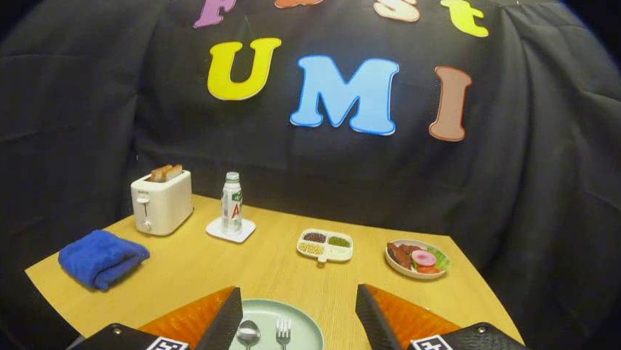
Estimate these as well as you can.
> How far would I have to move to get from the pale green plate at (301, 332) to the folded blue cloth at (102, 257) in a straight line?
42.5 centimetres
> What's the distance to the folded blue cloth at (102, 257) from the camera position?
31.5 centimetres
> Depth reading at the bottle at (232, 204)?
63.6 centimetres
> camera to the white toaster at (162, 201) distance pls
55.1 centimetres
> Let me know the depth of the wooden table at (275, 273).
50.5 centimetres
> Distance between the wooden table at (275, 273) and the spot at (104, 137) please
107.3 centimetres
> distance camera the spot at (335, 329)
34.2 centimetres
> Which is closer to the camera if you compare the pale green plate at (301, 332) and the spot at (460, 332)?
The spot at (460, 332)
